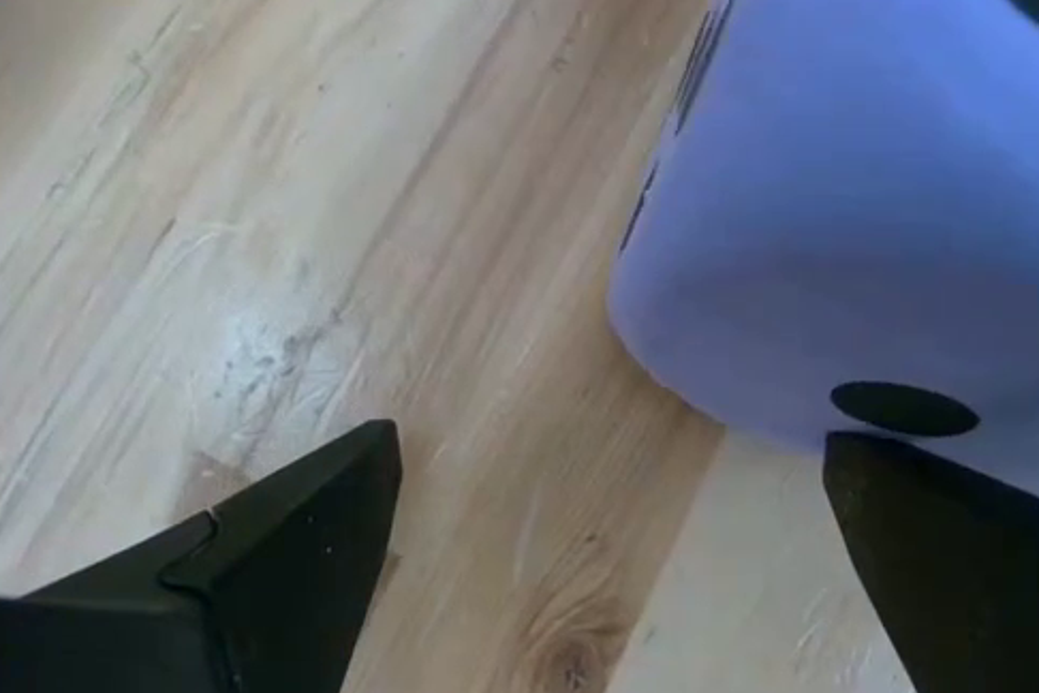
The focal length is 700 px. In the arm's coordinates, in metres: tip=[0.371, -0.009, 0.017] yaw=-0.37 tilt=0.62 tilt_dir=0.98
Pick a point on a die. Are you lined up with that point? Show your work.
Die: at (943, 199)
Going straight down, the gripper lands at: (595, 465)
Offset right in the picture ≈ 0.012 m
Offset up in the picture ≈ 0.016 m
Picture right, in the arm's axes = (cos(yaw), sin(yaw)) = (cos(-0.37), sin(-0.37)) = (0.932, -0.362)
Picture up, in the arm's axes = (-sin(yaw), cos(yaw)) = (0.362, 0.932)
Move = offset right × picture right + offset up × picture up = 0.012 × (0.932, -0.362) + 0.016 × (0.362, 0.932) = (0.017, 0.011) m
New position = tip + move = (0.371, -0.009) + (0.017, 0.011) = (0.388, 0.002) m
Distance to move = √(0.017² + 0.011²) = 0.02025 m
Lined up (within 0.02 m)? 0.02025 ≥ 0.02, so no
